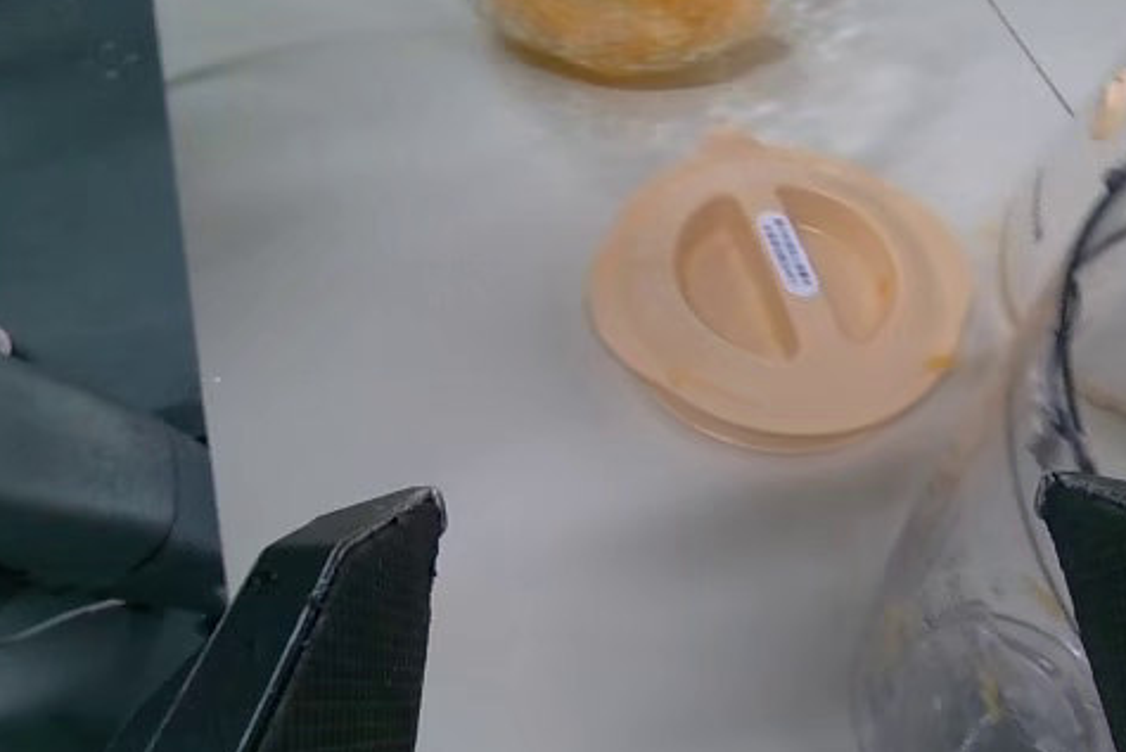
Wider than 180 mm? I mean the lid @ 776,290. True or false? false
